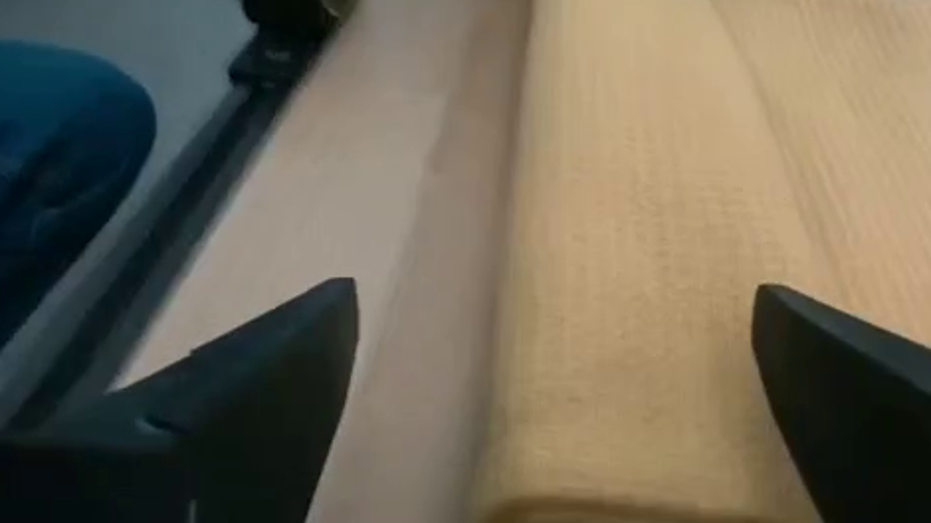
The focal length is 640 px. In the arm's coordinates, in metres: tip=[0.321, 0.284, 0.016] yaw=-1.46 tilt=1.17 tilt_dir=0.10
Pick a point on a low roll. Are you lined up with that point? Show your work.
Low roll: pixel (626, 210)
Going straight down, the gripper lands at: (553, 341)
Offset right in the picture ≈ 0.019 m
Offset up in the picture ≈ 0.035 m
Picture right, in the arm's axes = (cos(yaw), sin(yaw)) = (cos(-1.46), sin(-1.46)) = (0.111, -0.994)
Picture up, in the arm's axes = (-sin(yaw), cos(yaw)) = (0.994, 0.111)
Move = offset right × picture right + offset up × picture up = 0.019 × (0.111, -0.994) + 0.035 × (0.994, 0.111) = (0.037, -0.015) m
New position = tip + move = (0.321, 0.284) + (0.037, -0.015) = (0.358, 0.269) m
Distance to move = √(0.037² + (-0.015)²) = 0.040 m
Lined up (within 0.02 m)? 0.040 ≥ 0.02, so no
